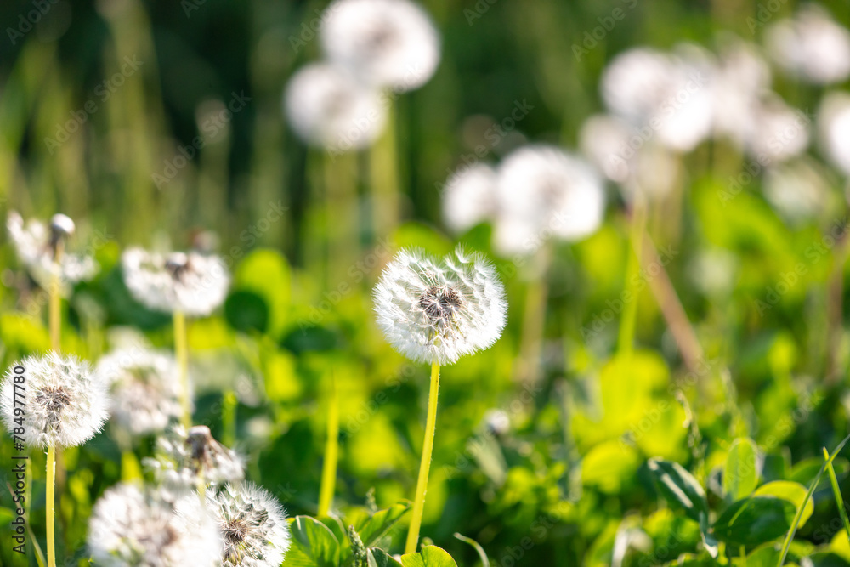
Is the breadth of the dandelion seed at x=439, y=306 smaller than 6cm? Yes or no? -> yes
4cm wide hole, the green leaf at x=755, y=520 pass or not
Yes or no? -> yes
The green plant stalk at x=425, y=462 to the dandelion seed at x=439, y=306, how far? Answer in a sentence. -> I get 5.3cm.
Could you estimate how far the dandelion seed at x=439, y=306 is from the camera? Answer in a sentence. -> It's about 39.5cm away.
